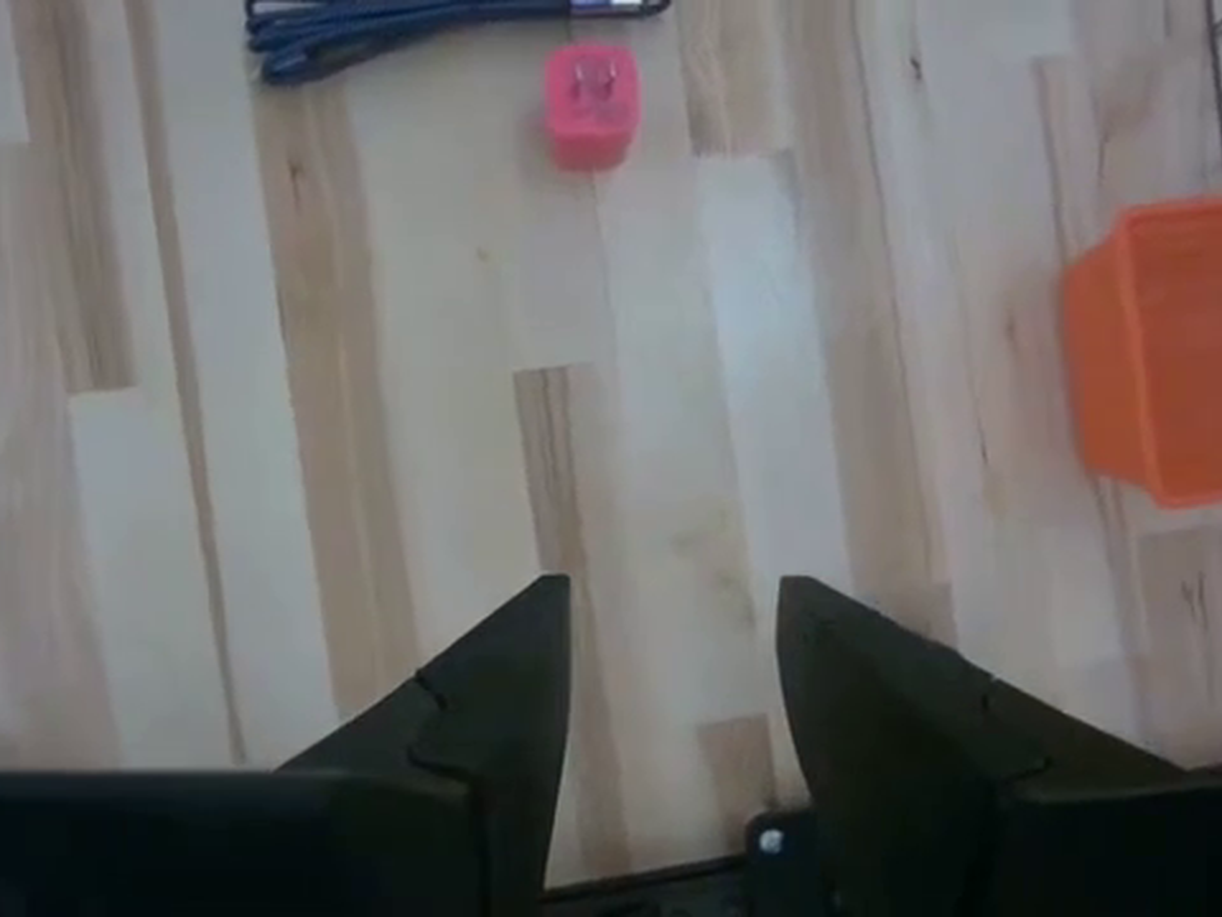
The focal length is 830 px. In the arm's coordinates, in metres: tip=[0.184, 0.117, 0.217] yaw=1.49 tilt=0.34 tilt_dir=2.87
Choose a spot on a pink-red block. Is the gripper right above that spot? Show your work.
Pink-red block: at (594, 103)
Going straight down, the gripper lands at: (586, 493)
Offset right in the image ≈ 0.001 m
Offset up in the image ≈ 0.147 m
Image right, in the arm's axes = (cos(yaw), sin(yaw)) = (cos(1.49), sin(1.49)) = (0.081, 0.997)
Image up, in the arm's axes = (-sin(yaw), cos(yaw)) = (-0.997, 0.081)
Move = offset right · image right + offset up · image up = 0.001 · (0.081, 0.997) + 0.147 · (-0.997, 0.081) = (-0.146, 0.013) m
Goal = tip + move = (0.184, 0.117) + (-0.146, 0.013) = (0.038, 0.130) m
Distance to move = √((-0.146)² + 0.013²) = 0.147 m
Lined up (within 0.02 m)? 0.147 ≥ 0.02, so no
